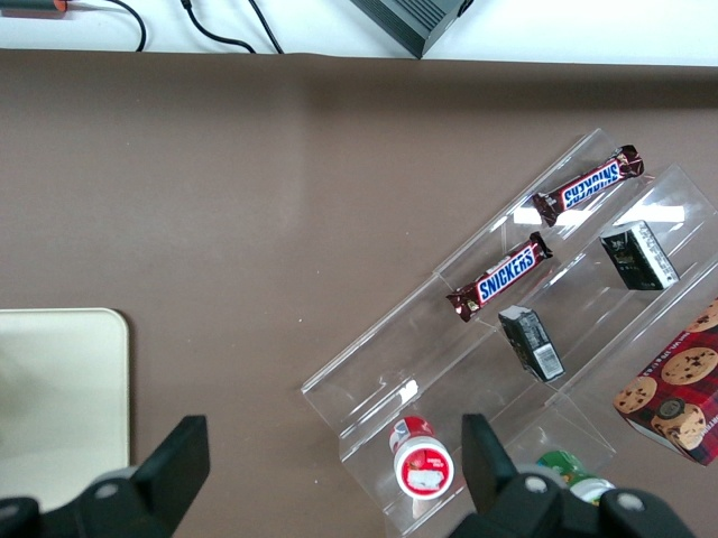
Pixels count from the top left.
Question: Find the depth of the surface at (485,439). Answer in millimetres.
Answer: 121 mm

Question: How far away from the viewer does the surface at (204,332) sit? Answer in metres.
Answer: 0.593 m

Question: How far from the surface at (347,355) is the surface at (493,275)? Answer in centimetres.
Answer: 21.7 cm

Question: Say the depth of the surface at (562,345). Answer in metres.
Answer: 0.590 m

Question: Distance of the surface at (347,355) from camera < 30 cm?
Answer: no

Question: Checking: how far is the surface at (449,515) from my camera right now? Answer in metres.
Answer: 0.525 m

